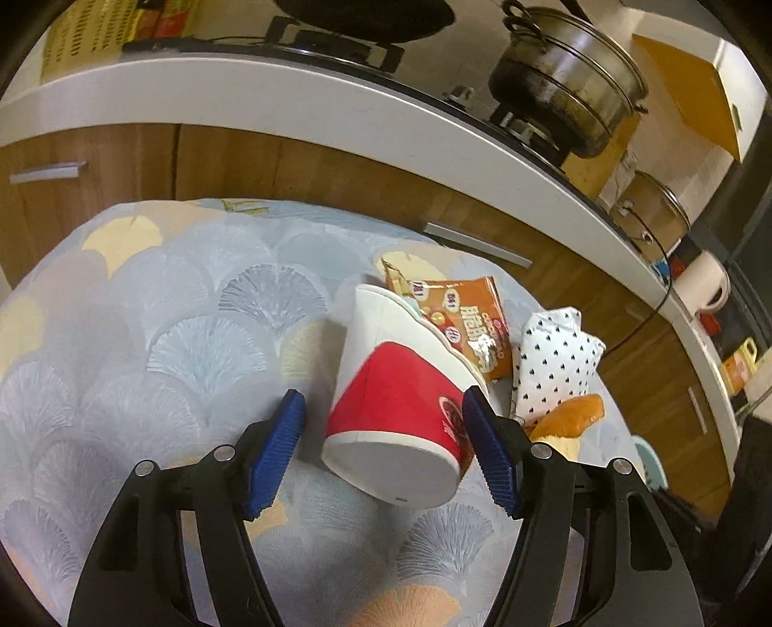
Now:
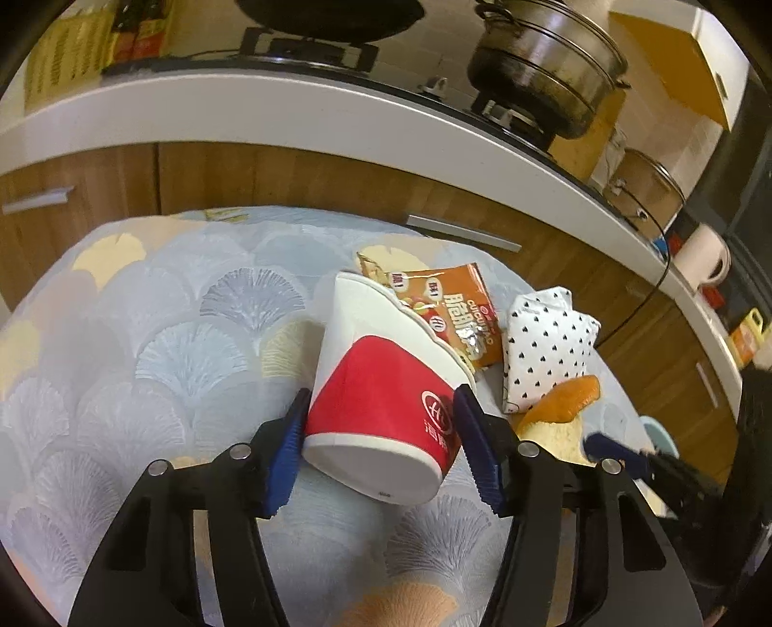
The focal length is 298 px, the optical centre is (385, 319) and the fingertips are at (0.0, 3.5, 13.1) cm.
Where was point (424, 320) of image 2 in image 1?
[440, 332]
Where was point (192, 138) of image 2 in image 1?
[216, 124]
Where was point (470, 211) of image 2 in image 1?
[486, 224]
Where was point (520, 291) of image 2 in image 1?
[530, 307]
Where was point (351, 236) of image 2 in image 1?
[373, 240]
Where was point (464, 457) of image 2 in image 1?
[476, 464]
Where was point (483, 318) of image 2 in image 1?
[496, 332]
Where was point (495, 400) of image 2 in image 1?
[503, 412]
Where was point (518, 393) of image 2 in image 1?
[525, 408]
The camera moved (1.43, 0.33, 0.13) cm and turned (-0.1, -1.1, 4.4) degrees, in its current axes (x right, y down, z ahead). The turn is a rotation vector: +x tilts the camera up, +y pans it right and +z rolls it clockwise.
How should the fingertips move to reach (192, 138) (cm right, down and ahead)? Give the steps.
In image 1: (216, 124)
Lens distortion: too large to triangulate
Estimated depth ≈ 14.9 cm
Right of the camera ≈ -13.8 cm
Down from the camera ≈ -12.9 cm
From the fingertips = (right, down, depth) − fingertips = (-13.8, -12.9, 14.9) − (0.0, 3.5, 13.1) = (-13.8, -16.4, 1.8) cm
If I closed now, would that point be between the fingertips? no
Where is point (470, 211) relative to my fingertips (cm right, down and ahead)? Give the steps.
In image 1: (486, 224)
Lens distortion: small
Without the rotation = (486, 224) rotated by (0.1, 1.1, -4.4) degrees = (485, 215)
Parallax in x = 485 − 470 = 15 px
Pixels from centre = 485 − 385 = 100 px
Depth = (focal length × move right − pixels from centre × move ahead) / parallax = (298 × 1.43 − 100 × 0.13) / 15 = (426.14 − 13) / 15 = 413.14 / 15 = 27.5 cm
Right of the camera ≈ 8.5 cm
Down from the camera ≈ -10.8 cm
From the fingertips = (right, down, depth) − fingertips = (8.5, -10.8, 27.5) − (0.0, 3.5, 13.1) = (8.5, -14.3, 14.4) cm
If I closed now, would that point be between the fingertips? no
